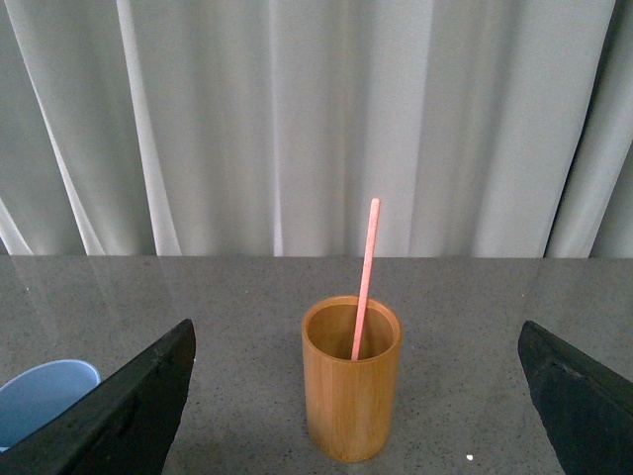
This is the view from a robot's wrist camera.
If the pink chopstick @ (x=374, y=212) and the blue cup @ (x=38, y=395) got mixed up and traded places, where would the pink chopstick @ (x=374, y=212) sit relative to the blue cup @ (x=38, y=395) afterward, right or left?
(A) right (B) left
(B)
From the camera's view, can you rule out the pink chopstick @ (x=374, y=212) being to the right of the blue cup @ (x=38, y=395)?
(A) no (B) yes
(A)
